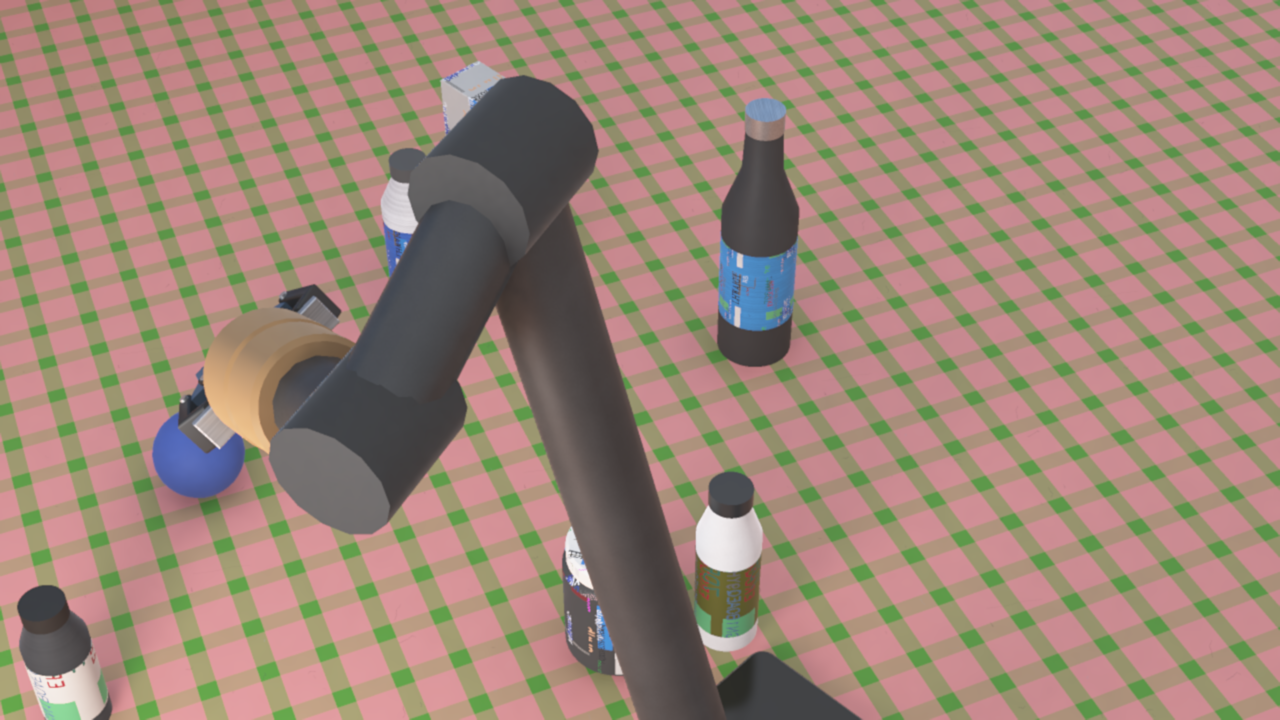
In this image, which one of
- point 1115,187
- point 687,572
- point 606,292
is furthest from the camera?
point 1115,187

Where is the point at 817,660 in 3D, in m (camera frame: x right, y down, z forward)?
(0.123, 0.208, 1.292)

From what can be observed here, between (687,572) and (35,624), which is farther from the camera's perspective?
(687,572)

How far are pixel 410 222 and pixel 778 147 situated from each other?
0.31 metres

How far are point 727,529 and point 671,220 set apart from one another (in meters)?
0.49

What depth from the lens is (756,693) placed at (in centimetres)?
126.1

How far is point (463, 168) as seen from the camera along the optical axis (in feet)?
2.57

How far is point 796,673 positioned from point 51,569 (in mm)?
542

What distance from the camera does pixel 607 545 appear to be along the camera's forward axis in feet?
3.02

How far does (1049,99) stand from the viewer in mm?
1779

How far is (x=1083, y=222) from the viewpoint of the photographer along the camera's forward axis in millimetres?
1643

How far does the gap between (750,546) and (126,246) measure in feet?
2.25

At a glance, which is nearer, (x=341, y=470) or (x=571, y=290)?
(x=341, y=470)

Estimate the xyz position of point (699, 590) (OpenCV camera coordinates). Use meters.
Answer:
(0.040, 0.157, 1.270)

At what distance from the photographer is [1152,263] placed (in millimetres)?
1602

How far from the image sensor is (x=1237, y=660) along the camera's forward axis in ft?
4.23

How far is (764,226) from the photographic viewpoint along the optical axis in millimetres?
1412
